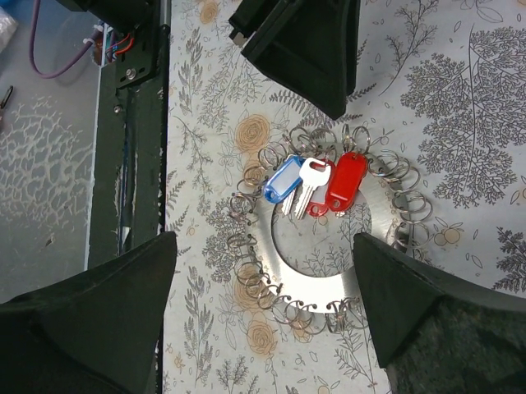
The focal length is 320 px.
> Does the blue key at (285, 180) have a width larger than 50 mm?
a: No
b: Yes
a: No
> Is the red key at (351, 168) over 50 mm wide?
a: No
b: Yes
a: No
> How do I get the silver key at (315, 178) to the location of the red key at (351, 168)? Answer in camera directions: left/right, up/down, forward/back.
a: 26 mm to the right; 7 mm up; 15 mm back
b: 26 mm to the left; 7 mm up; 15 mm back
a: 26 mm to the right; 7 mm up; 15 mm back
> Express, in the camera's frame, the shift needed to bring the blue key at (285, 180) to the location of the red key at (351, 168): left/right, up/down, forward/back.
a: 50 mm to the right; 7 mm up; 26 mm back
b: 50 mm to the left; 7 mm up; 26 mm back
a: 50 mm to the right; 7 mm up; 26 mm back
